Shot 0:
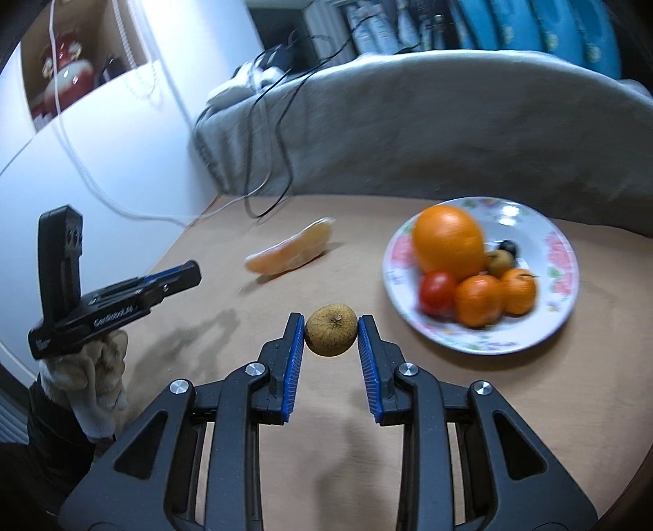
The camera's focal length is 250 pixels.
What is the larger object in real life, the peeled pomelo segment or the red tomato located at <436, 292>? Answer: the peeled pomelo segment
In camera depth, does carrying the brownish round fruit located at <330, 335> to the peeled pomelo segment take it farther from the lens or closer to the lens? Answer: farther
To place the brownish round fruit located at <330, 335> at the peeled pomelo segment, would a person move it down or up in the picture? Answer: up
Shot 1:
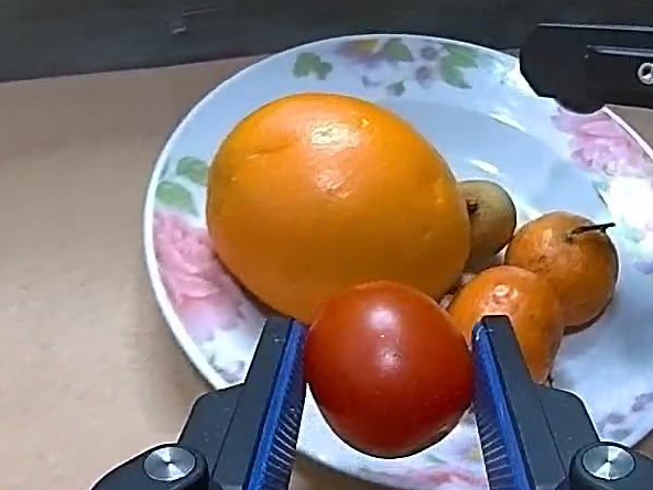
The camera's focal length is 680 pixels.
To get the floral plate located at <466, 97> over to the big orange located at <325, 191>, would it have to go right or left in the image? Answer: left
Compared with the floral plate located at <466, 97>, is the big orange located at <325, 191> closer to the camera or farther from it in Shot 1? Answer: closer
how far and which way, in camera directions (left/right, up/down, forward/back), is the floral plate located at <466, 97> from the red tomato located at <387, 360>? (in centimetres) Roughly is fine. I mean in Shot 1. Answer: 3 centimetres right / 6 centimetres up / 16 centimetres forward
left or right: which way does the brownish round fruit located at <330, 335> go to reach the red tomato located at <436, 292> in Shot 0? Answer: right
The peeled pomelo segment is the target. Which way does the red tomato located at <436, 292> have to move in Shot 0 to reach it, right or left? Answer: left
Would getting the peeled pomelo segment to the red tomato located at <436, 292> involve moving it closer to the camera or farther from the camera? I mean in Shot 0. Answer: closer
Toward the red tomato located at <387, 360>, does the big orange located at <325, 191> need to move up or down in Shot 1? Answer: down
